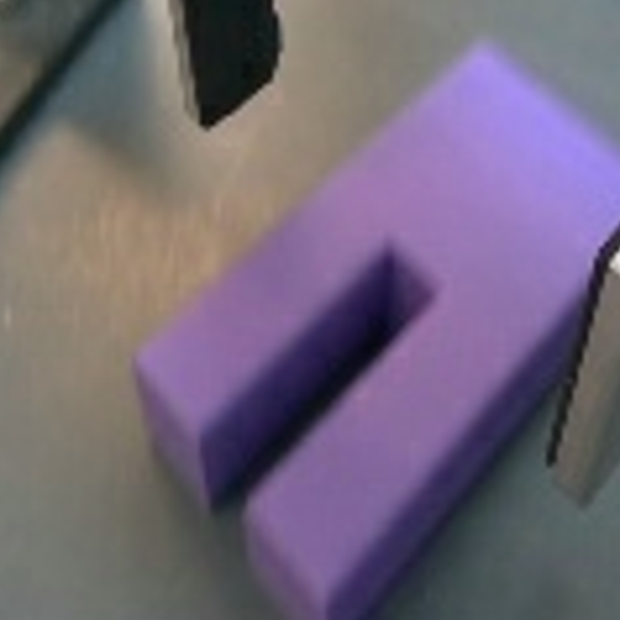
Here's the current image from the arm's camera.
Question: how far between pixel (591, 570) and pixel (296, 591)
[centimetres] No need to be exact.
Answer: Going straight from pixel (591, 570) to pixel (296, 591) covers 6 centimetres.

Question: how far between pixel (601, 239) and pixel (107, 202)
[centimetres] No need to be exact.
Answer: Going straight from pixel (601, 239) to pixel (107, 202) covers 11 centimetres.

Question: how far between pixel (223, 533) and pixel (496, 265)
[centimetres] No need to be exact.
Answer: Going straight from pixel (223, 533) to pixel (496, 265) covers 7 centimetres.

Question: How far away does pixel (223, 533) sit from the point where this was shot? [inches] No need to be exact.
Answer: The camera sees pixel (223, 533) at a depth of 6 inches.

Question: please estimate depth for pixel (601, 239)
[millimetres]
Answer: Measured from the camera, pixel (601, 239) is 164 millimetres away.

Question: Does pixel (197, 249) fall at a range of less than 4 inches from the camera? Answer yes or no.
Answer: No.

